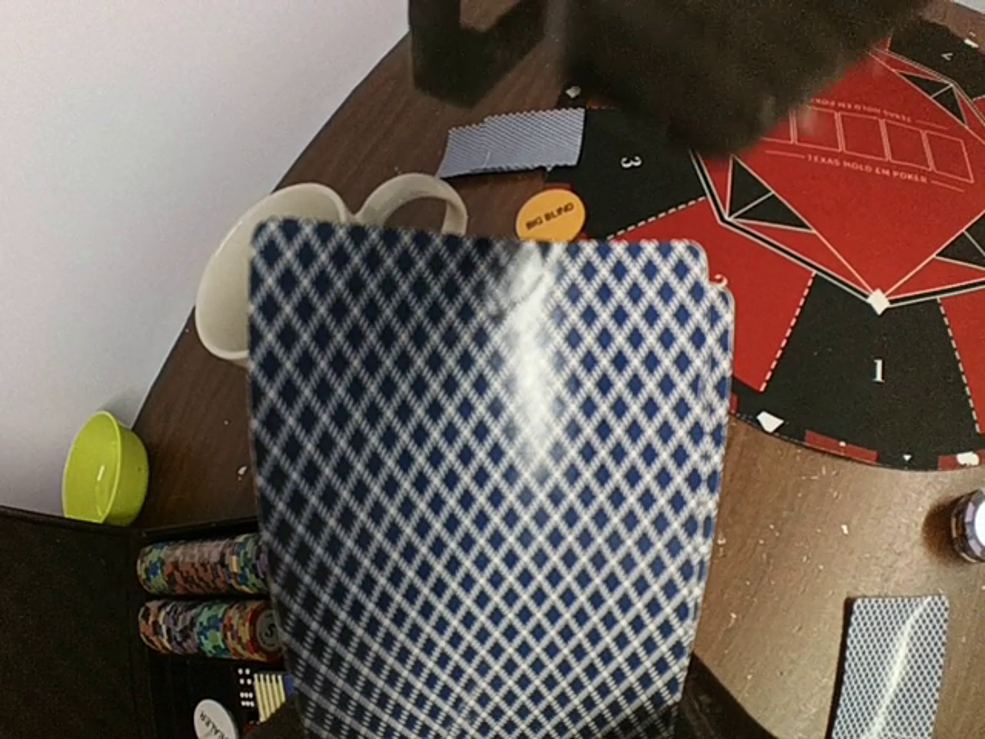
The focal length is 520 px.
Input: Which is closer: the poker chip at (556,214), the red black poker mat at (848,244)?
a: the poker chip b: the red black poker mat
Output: b
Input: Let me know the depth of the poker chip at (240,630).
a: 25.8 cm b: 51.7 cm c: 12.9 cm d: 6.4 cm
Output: a
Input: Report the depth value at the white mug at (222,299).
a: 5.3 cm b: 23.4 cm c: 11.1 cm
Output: b
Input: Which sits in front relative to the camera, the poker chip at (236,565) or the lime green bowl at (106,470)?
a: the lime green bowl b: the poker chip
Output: b
